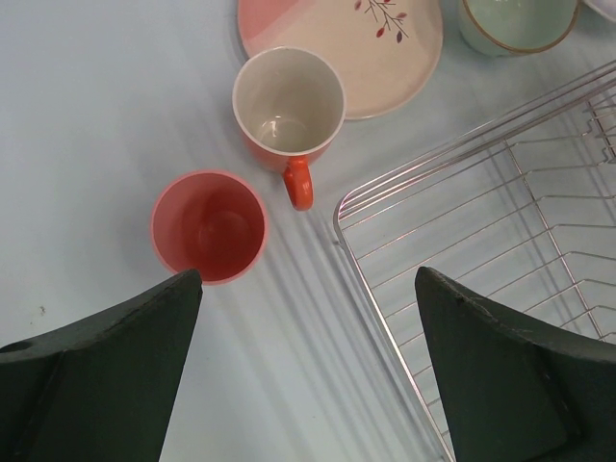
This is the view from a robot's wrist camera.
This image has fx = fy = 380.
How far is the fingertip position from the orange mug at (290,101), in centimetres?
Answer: 23.5
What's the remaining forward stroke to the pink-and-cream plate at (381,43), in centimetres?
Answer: 31.5
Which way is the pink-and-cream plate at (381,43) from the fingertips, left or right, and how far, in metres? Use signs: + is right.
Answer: +0.076
